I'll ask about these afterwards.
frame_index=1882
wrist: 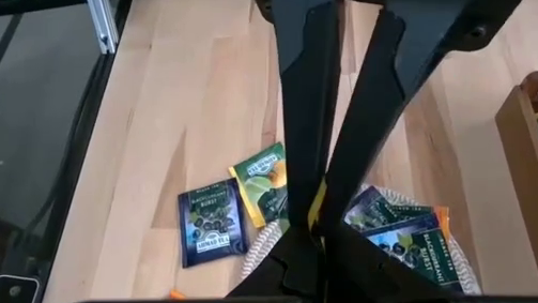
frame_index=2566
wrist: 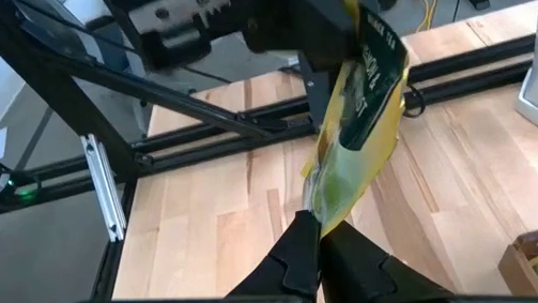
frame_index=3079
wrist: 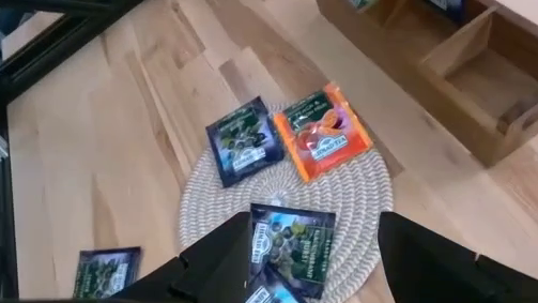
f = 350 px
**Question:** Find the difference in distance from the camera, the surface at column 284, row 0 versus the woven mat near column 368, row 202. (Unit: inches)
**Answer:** 5.9 inches

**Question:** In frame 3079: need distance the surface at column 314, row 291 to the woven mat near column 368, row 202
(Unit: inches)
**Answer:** 3.1 inches

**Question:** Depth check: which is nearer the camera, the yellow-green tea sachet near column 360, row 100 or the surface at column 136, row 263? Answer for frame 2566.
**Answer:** the yellow-green tea sachet near column 360, row 100

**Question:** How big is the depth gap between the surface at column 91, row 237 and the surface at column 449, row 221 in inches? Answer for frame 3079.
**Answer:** 5.2 inches

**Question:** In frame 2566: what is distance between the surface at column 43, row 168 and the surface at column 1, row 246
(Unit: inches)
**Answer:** 63.7 inches

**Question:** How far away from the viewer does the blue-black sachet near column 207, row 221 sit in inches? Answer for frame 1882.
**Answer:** 13.3 inches

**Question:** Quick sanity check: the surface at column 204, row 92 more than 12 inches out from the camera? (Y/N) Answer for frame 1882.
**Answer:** Y

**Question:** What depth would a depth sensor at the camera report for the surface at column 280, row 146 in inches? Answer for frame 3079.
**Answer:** 12.6 inches

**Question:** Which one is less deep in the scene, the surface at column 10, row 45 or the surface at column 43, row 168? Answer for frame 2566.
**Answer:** the surface at column 10, row 45

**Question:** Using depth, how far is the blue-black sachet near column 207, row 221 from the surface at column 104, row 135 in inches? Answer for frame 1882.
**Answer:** 7.2 inches

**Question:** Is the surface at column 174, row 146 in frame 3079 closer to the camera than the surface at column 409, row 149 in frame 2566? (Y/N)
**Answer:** Y

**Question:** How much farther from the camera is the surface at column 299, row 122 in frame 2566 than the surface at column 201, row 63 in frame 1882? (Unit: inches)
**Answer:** 3.3 inches

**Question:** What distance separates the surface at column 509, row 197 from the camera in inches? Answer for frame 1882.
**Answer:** 11.4 inches

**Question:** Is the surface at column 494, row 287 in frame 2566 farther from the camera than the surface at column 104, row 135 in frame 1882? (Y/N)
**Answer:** N

